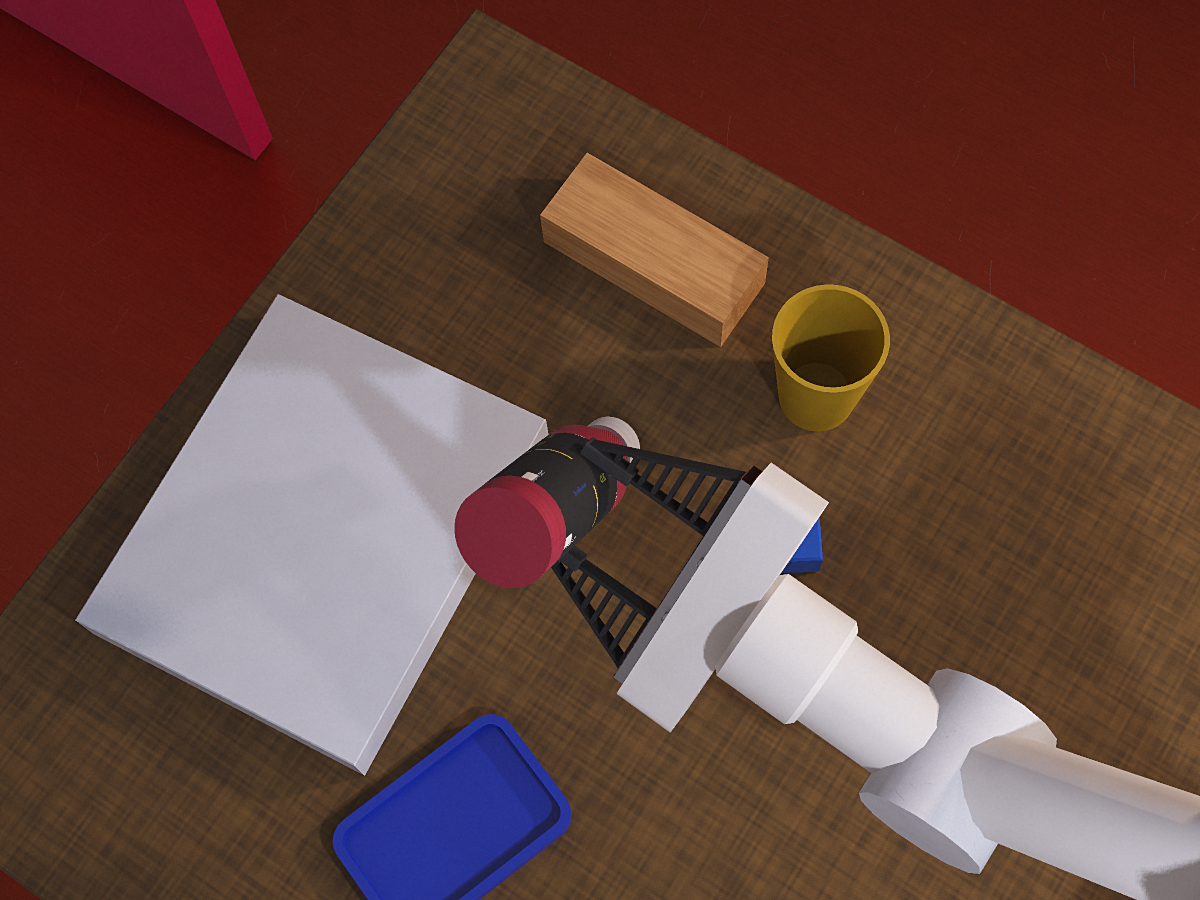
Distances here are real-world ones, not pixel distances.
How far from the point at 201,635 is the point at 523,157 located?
36.7 cm

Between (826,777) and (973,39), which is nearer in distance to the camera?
(826,777)

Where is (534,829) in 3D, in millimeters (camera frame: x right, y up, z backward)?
(-36, -211, -942)

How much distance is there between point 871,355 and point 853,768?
234mm

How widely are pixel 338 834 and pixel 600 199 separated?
405mm

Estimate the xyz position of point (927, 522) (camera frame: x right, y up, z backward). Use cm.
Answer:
(19.3, -4.3, -99.7)

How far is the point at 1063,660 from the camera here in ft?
3.174

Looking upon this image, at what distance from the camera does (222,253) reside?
2021 millimetres

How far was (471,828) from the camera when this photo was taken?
943mm

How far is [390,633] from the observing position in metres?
0.949

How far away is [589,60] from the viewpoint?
6.874 feet

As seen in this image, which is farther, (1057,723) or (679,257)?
(679,257)

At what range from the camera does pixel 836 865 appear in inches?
36.73

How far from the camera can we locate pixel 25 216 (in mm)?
2046

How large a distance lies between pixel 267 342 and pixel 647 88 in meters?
1.163

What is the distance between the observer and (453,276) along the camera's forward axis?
106.1cm
